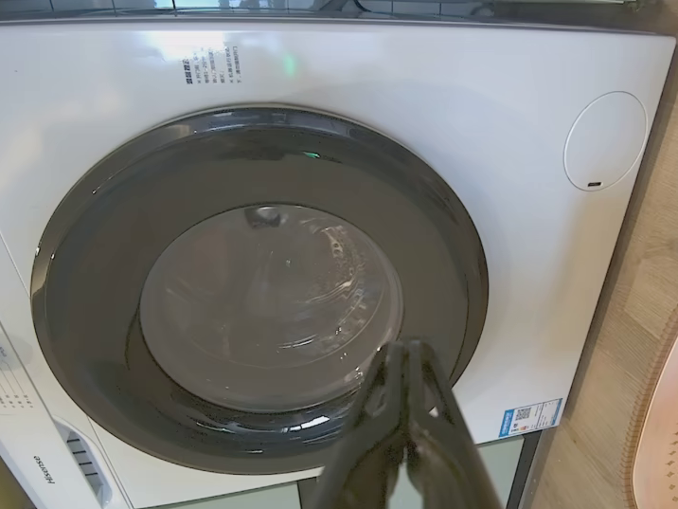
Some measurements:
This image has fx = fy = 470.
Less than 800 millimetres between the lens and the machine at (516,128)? Yes
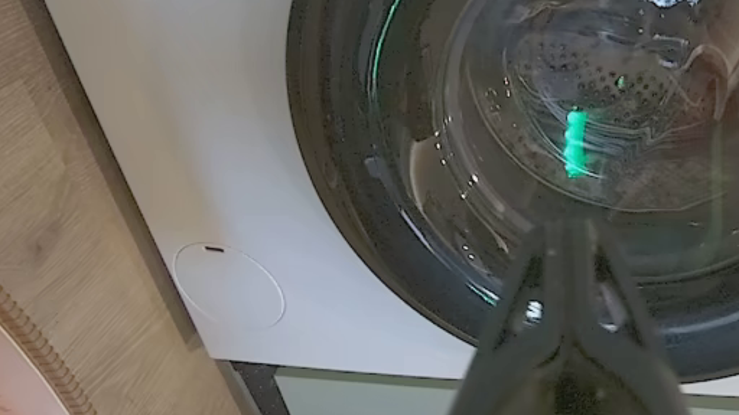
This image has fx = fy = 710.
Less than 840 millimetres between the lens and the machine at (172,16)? Yes
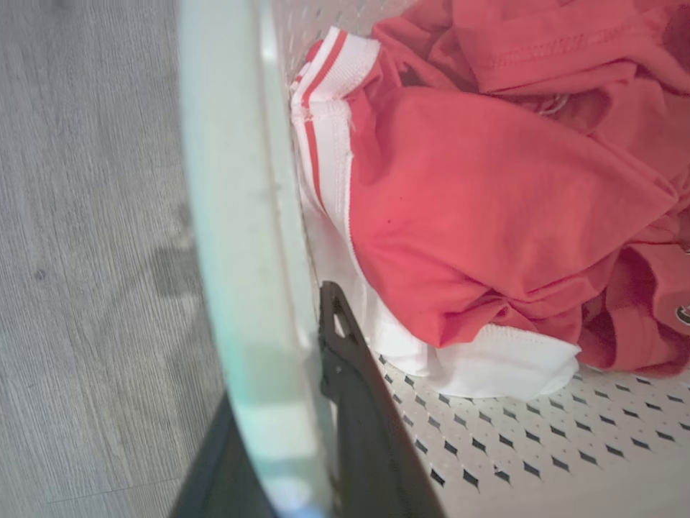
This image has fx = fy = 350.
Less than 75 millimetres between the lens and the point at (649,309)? No
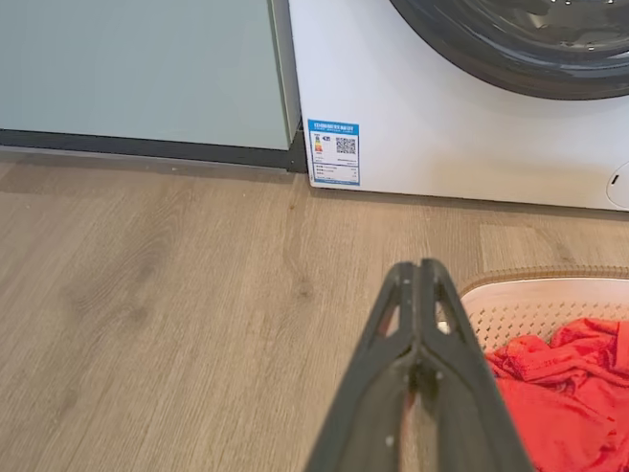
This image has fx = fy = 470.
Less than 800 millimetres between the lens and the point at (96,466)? Yes
